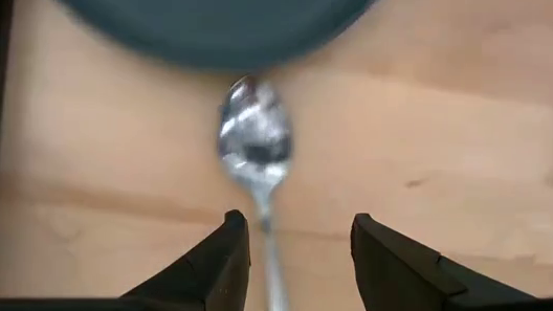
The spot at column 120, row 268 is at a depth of 0.177 metres.
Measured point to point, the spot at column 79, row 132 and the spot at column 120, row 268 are 0.075 metres apart.
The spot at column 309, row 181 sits 0.190 metres from the camera.
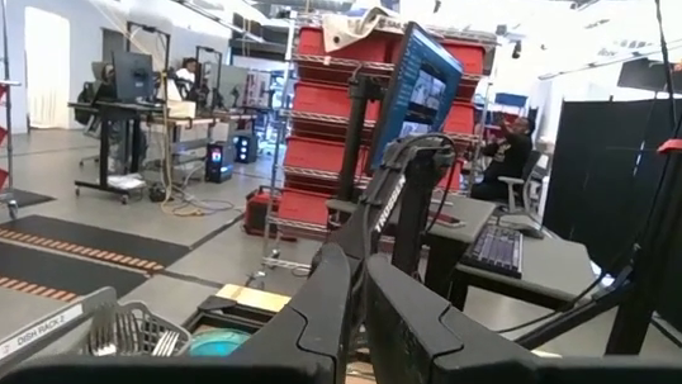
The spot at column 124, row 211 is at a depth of 3.659 metres.
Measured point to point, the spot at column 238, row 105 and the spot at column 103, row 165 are 1.950 metres apart.
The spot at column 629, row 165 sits 3.435 metres from the camera.
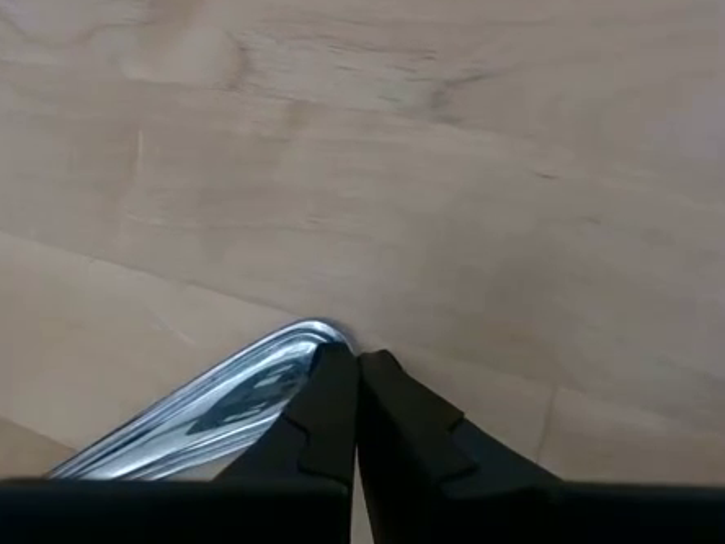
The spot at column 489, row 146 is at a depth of 0.107 metres.
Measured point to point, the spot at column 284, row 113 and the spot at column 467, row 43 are 0.040 metres apart.
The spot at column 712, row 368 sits 0.097 metres from the camera.
